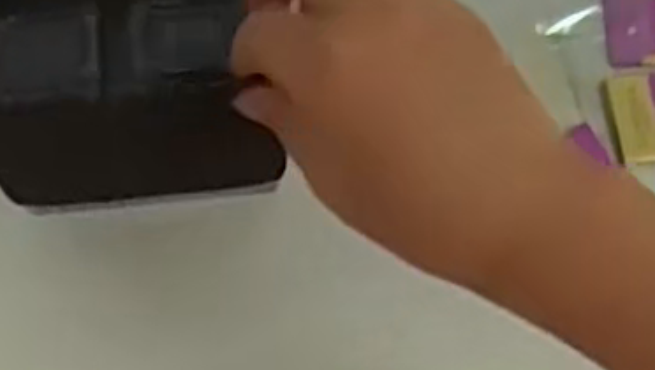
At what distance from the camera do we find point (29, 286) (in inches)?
18.63

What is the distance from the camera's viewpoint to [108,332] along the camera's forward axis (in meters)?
0.469

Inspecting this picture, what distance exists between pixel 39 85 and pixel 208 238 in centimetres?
11.1

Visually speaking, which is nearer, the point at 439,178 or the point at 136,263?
the point at 439,178

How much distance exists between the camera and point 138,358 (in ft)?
1.533

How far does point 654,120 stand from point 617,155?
2.2 centimetres

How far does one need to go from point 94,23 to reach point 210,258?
12.3cm

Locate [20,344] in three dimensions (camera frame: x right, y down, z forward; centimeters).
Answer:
(-12.6, 6.5, 47.1)

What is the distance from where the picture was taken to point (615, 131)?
504 millimetres

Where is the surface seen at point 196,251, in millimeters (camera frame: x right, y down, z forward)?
(-53, 27, 468)

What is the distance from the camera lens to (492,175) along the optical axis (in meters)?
0.299

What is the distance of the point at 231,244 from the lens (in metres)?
0.466

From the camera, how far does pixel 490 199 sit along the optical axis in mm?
299

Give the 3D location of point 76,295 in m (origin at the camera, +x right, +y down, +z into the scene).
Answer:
(-0.103, 0.045, 0.472)

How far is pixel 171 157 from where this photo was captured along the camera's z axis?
0.464 metres

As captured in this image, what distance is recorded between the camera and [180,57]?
38.5 cm

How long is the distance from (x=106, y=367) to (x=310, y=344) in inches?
3.30

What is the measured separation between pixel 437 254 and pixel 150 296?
0.634 feet
